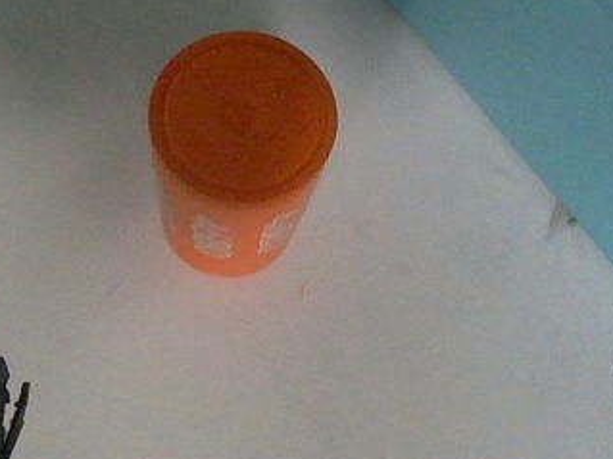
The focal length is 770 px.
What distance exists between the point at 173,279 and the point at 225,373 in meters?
0.034

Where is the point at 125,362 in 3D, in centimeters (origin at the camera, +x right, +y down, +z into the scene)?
(-5.7, 4.1, 23.7)

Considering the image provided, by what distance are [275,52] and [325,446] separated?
4.92 inches

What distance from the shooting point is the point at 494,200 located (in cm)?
27.1

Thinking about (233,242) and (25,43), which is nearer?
(233,242)

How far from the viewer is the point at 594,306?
266 mm

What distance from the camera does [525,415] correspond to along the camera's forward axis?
0.253 m

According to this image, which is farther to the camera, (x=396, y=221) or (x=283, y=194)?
(x=396, y=221)

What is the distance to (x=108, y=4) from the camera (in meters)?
0.268

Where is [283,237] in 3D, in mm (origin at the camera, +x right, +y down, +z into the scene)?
(-7, 2, 218)

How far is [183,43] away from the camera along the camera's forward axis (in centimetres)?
26.8

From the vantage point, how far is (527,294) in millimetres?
264

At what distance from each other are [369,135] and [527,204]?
0.193 feet

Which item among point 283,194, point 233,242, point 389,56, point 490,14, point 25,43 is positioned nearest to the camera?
point 283,194

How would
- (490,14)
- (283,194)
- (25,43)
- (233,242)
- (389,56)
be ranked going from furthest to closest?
(389,56) → (25,43) → (490,14) → (233,242) → (283,194)

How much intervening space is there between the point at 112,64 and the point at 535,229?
157mm

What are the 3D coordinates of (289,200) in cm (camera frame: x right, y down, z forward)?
(-0.4, -0.7, 17.6)

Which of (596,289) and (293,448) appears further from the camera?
(596,289)

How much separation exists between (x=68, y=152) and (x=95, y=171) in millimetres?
11

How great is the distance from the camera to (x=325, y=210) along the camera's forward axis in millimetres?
261

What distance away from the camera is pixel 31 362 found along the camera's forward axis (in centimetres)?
23.3

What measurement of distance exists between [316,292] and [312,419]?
0.040m

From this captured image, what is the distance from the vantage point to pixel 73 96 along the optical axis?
0.840 ft
